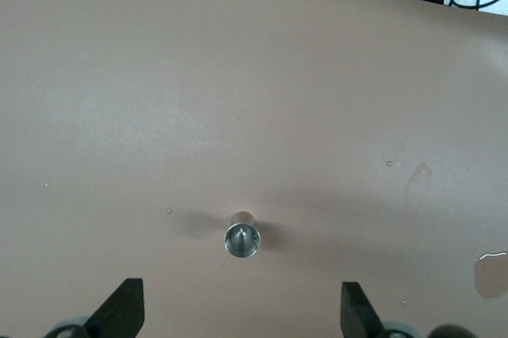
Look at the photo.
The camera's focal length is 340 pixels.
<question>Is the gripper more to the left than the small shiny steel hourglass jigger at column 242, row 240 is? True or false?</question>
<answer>false</answer>
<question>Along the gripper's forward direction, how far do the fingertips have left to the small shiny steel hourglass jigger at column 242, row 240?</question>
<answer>That'd be 11.6 in.</answer>
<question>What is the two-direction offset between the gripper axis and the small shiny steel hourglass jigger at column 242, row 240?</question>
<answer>It's 0.8 in to the left and 2.3 in down in the gripper's frame.</answer>
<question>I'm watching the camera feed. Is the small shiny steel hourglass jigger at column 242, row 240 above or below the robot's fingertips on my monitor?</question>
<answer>In the camera image, the small shiny steel hourglass jigger at column 242, row 240 is above the robot's fingertips.</answer>
